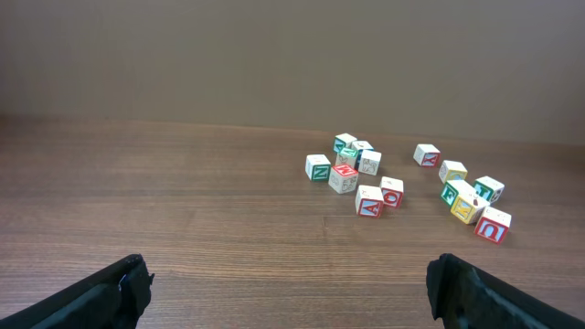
What is the depth gap between the gripper fingertips and the red-faced cube at [390, 184], along the approach direction only?
approximately 11.4in
am i left of the red-faced cube at [390, 184]
yes
